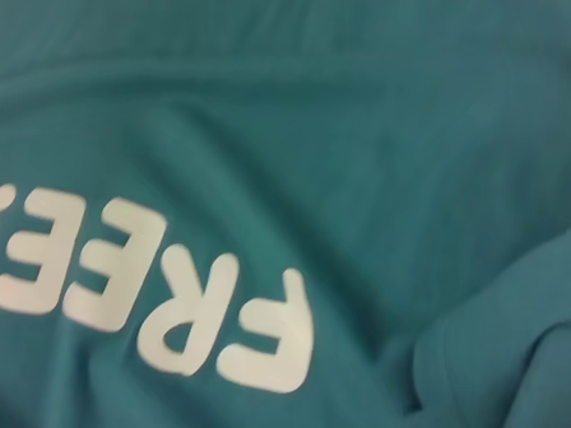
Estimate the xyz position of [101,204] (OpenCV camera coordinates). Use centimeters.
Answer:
(-7.8, -0.4, 32.6)

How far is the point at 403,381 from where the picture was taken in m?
0.262

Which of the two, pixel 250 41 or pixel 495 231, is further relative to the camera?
pixel 250 41

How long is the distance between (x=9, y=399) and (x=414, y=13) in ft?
0.735

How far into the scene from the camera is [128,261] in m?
0.312

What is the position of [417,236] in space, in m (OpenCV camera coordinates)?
(0.047, 0.008, 0.281)

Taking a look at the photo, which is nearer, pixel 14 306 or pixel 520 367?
pixel 520 367

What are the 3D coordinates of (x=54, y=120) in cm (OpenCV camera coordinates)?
(-10.6, -4.3, 34.9)

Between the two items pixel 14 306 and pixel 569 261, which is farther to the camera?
pixel 14 306

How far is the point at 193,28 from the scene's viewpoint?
1.137ft

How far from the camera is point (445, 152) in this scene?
290 mm

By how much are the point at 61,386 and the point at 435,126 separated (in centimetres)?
17.5

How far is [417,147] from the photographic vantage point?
29.4 centimetres

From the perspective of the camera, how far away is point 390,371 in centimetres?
26.4

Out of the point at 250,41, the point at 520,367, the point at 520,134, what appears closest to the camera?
the point at 520,367

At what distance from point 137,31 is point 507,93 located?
0.168m

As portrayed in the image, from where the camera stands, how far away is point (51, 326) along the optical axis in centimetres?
31.0

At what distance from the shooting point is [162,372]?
0.948 feet

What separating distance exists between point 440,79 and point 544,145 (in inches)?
1.87

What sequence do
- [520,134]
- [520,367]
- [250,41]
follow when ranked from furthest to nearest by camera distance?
[250,41] → [520,134] → [520,367]

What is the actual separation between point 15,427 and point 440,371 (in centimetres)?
16.4

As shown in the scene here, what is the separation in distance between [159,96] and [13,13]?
0.105 m

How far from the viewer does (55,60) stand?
363 mm
